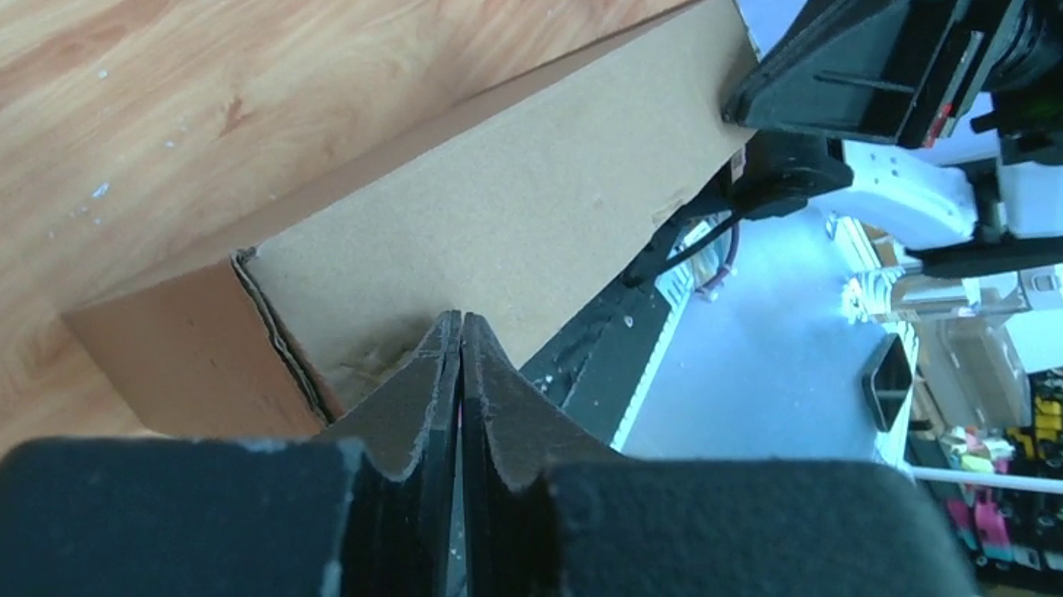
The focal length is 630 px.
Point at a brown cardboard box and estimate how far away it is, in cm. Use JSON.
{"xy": [488, 218], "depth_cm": 16.5}
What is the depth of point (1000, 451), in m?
3.221
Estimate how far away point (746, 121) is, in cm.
25.0
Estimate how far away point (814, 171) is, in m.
0.411
